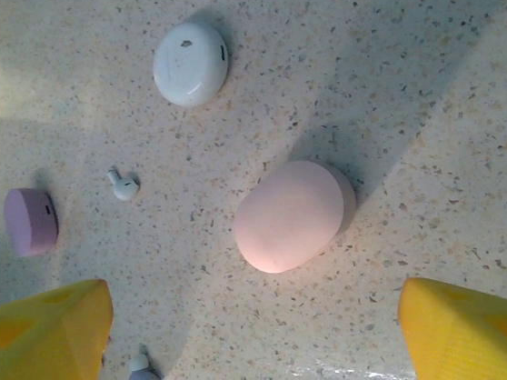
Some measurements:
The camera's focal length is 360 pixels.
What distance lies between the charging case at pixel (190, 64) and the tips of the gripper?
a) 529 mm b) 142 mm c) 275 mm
b

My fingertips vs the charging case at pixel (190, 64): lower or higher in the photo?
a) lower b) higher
a

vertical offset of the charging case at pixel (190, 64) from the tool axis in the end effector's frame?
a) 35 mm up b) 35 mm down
a

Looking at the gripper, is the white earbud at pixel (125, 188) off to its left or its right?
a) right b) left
b

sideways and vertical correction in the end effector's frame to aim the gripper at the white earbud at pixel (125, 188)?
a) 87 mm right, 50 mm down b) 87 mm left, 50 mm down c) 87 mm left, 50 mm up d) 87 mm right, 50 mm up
b

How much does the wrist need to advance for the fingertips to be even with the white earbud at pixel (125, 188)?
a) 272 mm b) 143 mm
b

